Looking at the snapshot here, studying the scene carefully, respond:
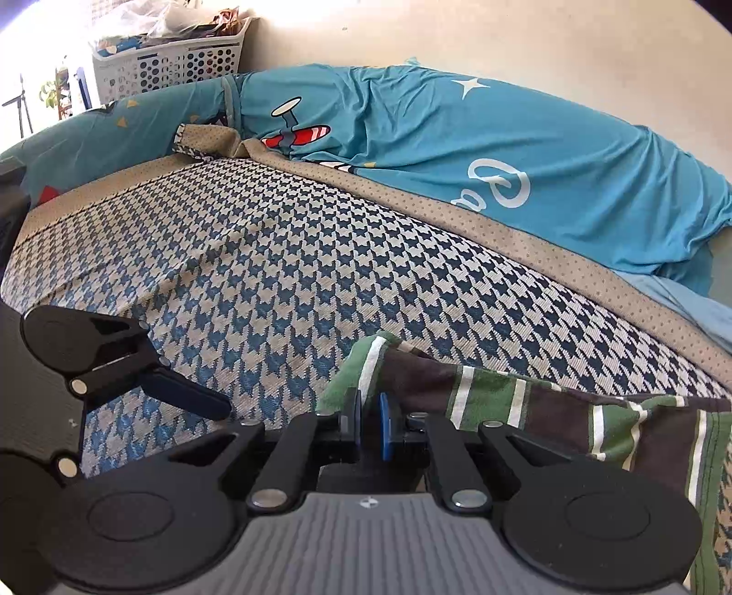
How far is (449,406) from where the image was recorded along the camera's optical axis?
158 mm

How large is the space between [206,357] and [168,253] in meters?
0.17

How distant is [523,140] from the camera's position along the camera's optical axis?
294mm

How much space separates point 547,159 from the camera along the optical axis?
283 mm

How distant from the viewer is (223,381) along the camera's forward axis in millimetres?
200

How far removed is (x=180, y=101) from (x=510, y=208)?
604 millimetres

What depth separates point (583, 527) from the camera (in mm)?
39

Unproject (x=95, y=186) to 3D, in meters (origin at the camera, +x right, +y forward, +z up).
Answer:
(-0.471, 0.416, 0.227)

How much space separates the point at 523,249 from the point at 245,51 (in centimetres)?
80.4

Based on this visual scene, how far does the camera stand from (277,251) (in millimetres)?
308

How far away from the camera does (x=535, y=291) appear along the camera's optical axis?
10.55 inches

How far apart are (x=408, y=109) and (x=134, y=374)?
1.321 feet

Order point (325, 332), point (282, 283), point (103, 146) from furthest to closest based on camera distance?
1. point (103, 146)
2. point (282, 283)
3. point (325, 332)

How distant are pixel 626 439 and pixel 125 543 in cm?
19.7

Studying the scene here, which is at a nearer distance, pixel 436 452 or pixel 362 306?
pixel 436 452

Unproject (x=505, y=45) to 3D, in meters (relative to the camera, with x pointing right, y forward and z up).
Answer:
(0.178, 0.310, 0.353)

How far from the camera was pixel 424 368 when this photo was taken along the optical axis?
0.17 m

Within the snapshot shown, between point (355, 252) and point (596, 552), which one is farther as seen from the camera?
point (355, 252)

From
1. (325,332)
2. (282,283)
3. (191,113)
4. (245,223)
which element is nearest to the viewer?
(325,332)

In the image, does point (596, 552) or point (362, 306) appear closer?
point (596, 552)

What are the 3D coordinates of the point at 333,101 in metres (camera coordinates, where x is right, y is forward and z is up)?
(-0.052, 0.434, 0.323)

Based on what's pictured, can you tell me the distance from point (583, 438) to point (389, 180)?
0.35 meters

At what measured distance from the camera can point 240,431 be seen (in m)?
0.09
